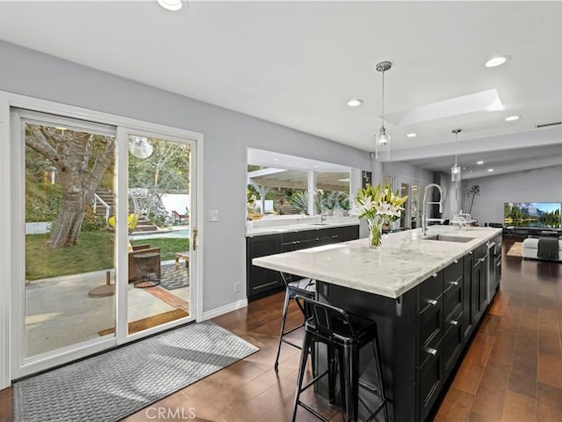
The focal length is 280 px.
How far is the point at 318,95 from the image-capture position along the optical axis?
3.06m

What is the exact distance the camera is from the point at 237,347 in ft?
8.52

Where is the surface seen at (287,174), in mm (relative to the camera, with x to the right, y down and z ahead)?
(127, -659, 5112)

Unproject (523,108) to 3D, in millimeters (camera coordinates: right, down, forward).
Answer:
(2984, -1257, 3322)

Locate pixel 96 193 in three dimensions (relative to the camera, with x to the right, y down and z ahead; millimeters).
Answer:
(-1666, -158, 2613)

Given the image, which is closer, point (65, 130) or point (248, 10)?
point (248, 10)

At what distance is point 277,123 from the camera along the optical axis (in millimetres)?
4087

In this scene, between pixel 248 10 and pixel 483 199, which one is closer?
pixel 248 10

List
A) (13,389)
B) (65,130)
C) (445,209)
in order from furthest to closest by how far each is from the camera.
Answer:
(445,209), (65,130), (13,389)

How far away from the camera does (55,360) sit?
2346mm

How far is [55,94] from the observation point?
2.29 meters

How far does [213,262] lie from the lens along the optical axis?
3.31m

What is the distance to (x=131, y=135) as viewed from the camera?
2.75 meters

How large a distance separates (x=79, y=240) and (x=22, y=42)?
5.03 ft

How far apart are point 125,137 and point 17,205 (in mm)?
968

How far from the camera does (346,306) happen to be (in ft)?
5.73

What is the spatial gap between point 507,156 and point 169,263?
322 inches

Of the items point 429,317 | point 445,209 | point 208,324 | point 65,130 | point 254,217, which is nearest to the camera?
point 429,317

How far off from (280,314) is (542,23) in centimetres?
335

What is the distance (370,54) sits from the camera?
2172 mm

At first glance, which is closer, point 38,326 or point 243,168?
point 38,326

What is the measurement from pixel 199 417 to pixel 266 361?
0.71m

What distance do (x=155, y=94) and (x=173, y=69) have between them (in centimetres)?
49
